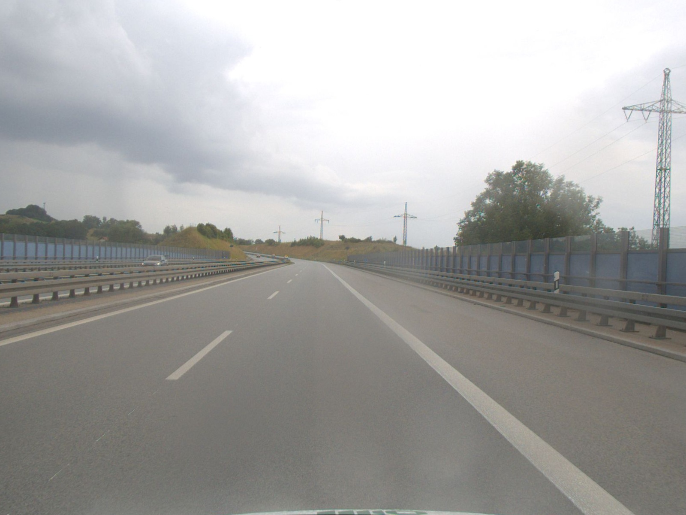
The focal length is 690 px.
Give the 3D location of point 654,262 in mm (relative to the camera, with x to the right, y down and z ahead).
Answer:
(7389, 104, 16500)

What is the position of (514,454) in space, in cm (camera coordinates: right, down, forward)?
(142, 156, 578)

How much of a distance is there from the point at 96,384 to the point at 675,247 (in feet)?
41.9

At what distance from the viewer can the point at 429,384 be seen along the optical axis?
8557 mm

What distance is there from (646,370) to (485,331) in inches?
208

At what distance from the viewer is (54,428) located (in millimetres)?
6145

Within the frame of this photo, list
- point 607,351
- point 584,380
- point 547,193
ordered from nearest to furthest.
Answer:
point 584,380 < point 607,351 < point 547,193

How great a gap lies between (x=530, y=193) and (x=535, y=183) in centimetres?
84

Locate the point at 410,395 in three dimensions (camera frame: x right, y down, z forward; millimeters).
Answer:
(756, 1479, 7795)

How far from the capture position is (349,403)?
24.3 ft

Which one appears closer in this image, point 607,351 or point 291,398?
point 291,398

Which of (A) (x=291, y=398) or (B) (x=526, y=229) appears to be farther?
(B) (x=526, y=229)

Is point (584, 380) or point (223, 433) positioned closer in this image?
point (223, 433)

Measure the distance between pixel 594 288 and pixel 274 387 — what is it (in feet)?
36.2

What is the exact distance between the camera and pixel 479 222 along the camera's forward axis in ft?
159

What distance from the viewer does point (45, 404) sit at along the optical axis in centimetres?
707

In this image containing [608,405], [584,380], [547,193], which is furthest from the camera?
[547,193]

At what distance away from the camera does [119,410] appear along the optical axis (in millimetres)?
6887

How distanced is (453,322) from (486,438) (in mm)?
11061

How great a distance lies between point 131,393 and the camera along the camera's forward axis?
7.74 m

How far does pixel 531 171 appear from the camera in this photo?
46.9 meters

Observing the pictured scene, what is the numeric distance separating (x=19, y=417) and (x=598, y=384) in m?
6.61

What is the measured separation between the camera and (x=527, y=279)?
84.7 ft
